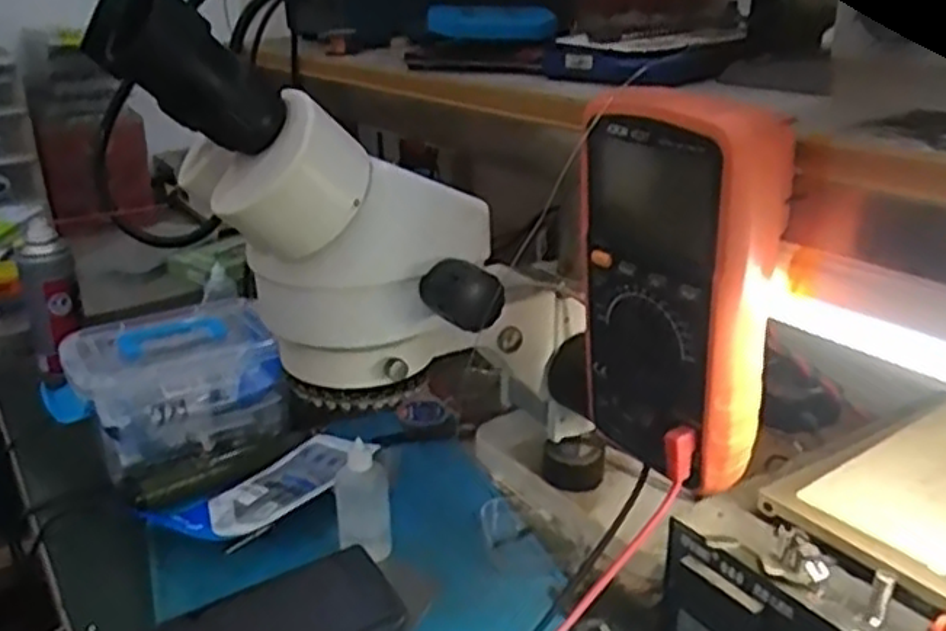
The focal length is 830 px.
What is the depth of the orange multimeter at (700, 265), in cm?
38.4
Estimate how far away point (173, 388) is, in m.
0.66
